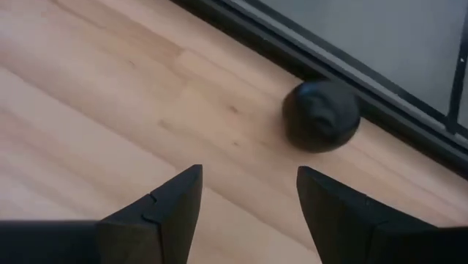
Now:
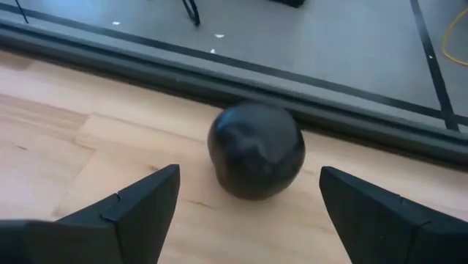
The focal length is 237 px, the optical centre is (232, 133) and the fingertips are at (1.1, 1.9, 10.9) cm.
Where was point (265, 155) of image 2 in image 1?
[334, 125]
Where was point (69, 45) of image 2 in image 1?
out of view
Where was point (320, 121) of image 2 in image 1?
[373, 110]
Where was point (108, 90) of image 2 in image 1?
[199, 29]
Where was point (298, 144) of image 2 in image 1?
[354, 124]
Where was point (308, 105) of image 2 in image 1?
[368, 94]
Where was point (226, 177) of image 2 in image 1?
[295, 132]
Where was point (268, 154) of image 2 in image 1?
[336, 125]
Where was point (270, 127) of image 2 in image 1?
[341, 106]
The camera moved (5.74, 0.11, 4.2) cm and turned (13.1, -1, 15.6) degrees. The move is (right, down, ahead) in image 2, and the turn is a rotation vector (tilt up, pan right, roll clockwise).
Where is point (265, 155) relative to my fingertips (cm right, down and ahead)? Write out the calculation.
Match in image 1: (334, 125)
Lens distortion: small
Without the rotation = (334, 125) rotated by (-13.1, 1, -15.6) degrees = (341, 151)
Disparity in x = 341 - 265 = 76 px
Pixels from centre = 341 - 232 = 109 px
Depth = (focal length * move right - pixels from centre * move ahead) / disparity = (237 * 5.74 - 109 * 4.2) / 76 = (1360.38 - 457.8) / 76 = 902.58 / 76 = 11.9 cm
Right of the camera = (x - centre x) * depth / focal length = (265 - 232) * 11.9 / 237 = 1.7 cm
Down from the camera = (y - centre y) * depth / focal length = (155 - 133) * 11.9 / 237 = 1.1 cm
From the fingertips = (right, down, depth) - fingertips = (1.7, 1.1, 11.9) - (1.1, 1.9, 10.9) = (0.6, -0.8, 1.0) cm
Would closing now pinch that exact spot? maybe
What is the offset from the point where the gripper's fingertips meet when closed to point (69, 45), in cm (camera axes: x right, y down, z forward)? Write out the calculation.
Match in image 1: out of view, so can't triangulate
Estimated depth ≈ 19.9 cm
Right of the camera ≈ -13.8 cm
Down from the camera ≈ -7.5 cm
From the fingertips = (right, down, depth) - fingertips = (-13.8, -7.5, 19.9) - (1.1, 1.9, 10.9) = (-14.9, -9.4, 9.0) cm
Would closing now pinch that exact spot? no
